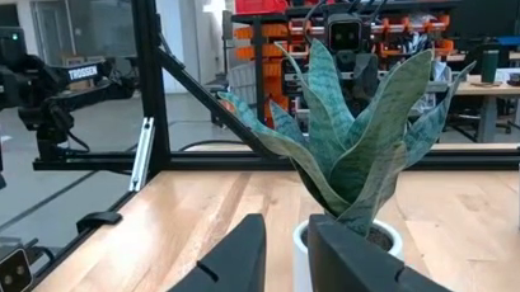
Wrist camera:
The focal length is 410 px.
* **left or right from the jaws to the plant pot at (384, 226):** right
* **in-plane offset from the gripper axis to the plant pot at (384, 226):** right by 5 in / down by 5 in
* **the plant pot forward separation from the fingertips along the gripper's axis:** 9 in
